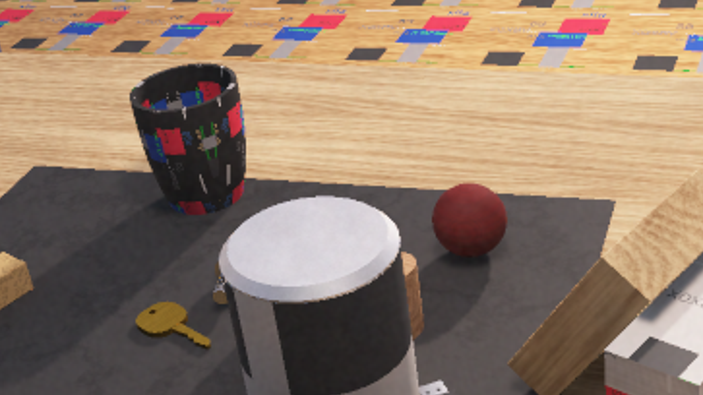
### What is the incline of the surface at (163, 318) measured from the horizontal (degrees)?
around 0°

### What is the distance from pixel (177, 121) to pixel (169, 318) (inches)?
around 5 inches

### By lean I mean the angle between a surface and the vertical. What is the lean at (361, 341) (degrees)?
around 0°

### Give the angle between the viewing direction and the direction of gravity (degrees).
around 60°

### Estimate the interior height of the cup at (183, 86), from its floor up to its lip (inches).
around 3 inches

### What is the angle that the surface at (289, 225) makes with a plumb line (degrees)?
around 90°

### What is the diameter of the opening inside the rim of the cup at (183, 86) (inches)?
around 2 inches

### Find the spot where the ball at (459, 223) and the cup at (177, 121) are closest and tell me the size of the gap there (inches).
around 5 inches

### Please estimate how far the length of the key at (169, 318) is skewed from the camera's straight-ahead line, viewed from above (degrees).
around 42°

